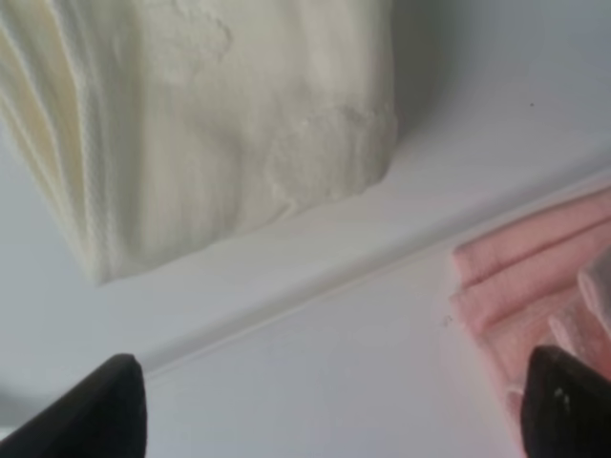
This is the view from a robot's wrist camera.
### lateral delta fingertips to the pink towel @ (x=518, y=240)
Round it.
8 cm to the right

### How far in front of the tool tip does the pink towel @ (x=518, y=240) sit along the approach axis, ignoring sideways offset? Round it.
11 cm

